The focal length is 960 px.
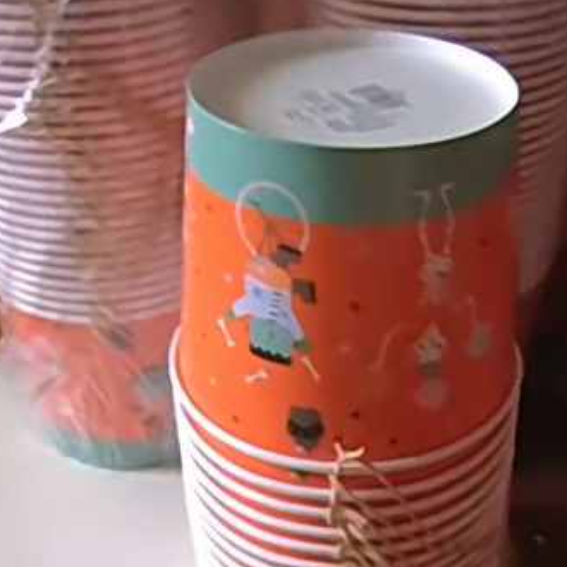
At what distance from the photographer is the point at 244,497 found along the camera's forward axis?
42.7cm

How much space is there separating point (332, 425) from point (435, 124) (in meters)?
0.12

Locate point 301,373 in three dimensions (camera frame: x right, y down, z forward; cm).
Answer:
(0.7, 3.5, 37.5)

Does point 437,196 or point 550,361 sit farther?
point 550,361

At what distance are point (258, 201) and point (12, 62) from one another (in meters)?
0.22

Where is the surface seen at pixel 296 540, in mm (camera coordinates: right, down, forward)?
(6, 113, 421)

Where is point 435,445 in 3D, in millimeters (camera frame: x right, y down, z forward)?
(63, 68, 394)

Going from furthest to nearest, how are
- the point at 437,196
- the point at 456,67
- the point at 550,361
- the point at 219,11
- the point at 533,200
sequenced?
the point at 550,361 → the point at 533,200 → the point at 219,11 → the point at 456,67 → the point at 437,196

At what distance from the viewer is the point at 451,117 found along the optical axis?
0.38 m

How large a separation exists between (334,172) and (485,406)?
140 mm

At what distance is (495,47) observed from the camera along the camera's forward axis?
1.587 feet

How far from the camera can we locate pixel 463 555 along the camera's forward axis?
429 millimetres

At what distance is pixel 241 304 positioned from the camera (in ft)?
1.23

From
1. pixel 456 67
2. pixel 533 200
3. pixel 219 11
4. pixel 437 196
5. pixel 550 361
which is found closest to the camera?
pixel 437 196

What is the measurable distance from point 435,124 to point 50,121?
23.8 centimetres

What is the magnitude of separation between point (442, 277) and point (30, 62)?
26.3cm

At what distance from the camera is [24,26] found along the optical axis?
498 mm

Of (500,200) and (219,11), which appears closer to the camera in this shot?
(500,200)

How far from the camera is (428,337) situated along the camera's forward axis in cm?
36.9

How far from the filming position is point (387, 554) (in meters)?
0.41

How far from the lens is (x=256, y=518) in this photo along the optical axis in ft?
1.42

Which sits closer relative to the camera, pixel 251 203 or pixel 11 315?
pixel 251 203
